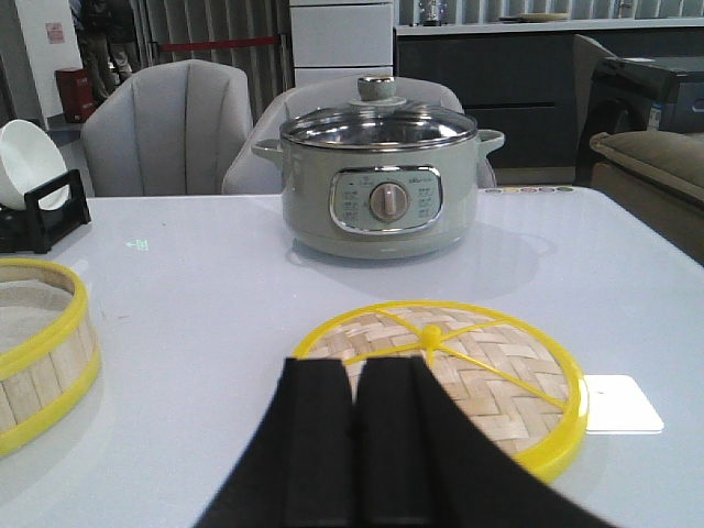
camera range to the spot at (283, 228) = 0.75 meters
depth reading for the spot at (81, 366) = 0.42 meters
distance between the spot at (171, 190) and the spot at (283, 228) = 0.91 meters
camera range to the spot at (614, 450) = 0.36 meters
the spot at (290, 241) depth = 0.70 meters
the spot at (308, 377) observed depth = 0.11 meters
